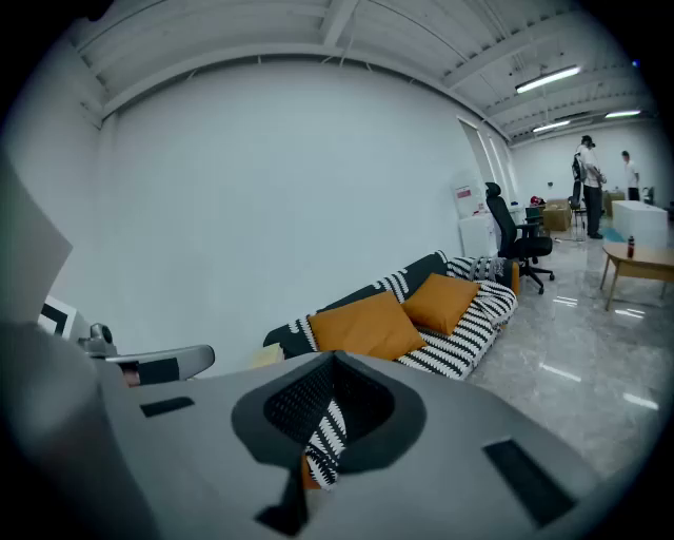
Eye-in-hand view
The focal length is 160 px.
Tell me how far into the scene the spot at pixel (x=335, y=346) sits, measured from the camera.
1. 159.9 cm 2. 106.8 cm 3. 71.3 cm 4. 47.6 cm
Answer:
3. 71.3 cm
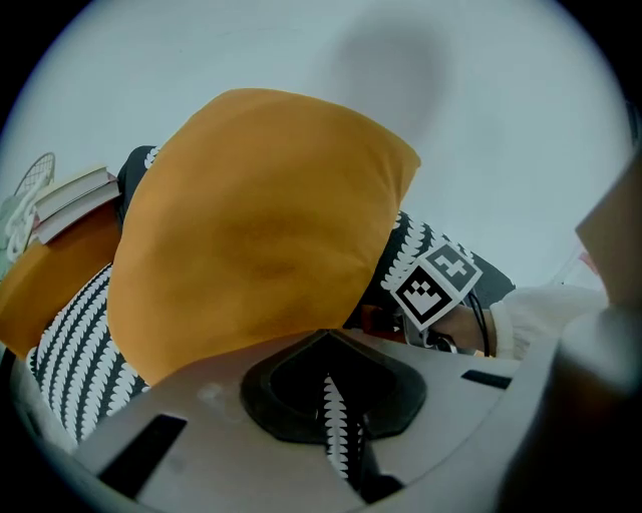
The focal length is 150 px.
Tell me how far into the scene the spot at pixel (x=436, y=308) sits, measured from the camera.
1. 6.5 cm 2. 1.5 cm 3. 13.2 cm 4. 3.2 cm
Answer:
3. 13.2 cm
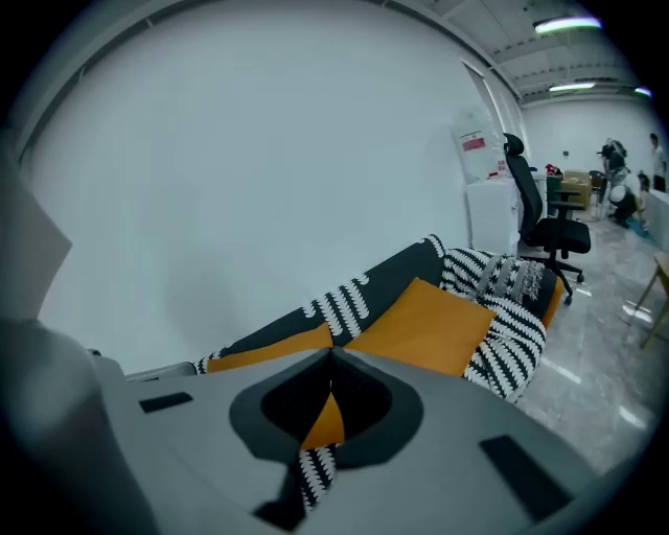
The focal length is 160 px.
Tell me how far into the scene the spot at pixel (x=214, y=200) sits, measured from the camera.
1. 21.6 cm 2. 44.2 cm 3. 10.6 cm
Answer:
2. 44.2 cm
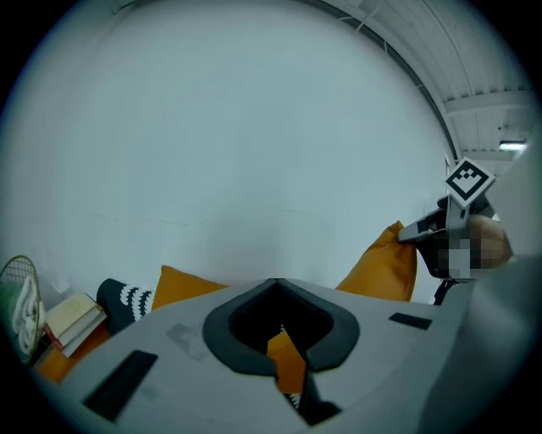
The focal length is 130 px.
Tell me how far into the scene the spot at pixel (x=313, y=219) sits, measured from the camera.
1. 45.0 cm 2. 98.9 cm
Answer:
1. 45.0 cm
